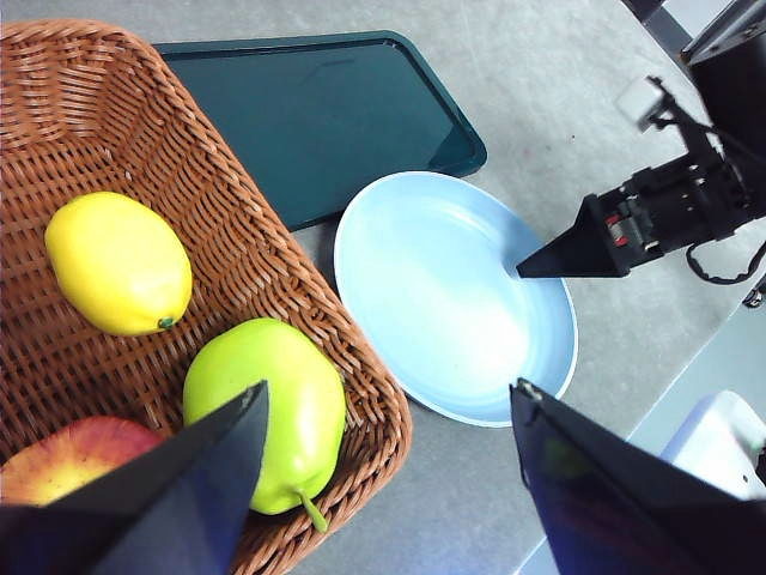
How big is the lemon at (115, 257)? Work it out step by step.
Actual size ≈ 7.5 cm
Edge pixels: (75, 197), (163, 330)
Size in the image = √((163 − 75)² + (330 − 197)²) = 159 px
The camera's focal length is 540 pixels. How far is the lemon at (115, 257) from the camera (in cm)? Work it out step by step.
Depth = focal length × actual size / size in the image = 540 × 7.5 / 159 = 25.5 cm
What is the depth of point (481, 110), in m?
0.547
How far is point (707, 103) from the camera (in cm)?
30.7
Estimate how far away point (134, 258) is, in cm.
24.9
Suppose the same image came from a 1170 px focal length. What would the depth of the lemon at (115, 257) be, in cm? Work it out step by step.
Depth = focal length × actual size / size in the image = 1170 × 7.5 / 159 = 55.2 cm
